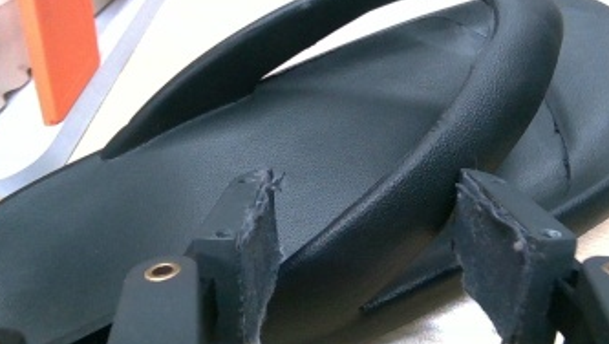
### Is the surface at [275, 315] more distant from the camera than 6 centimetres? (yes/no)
Yes.

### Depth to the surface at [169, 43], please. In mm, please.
215

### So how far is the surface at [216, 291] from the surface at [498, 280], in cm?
5.1

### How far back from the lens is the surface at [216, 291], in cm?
6.7

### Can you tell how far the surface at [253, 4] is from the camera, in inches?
8.9

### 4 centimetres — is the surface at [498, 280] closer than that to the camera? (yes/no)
No.

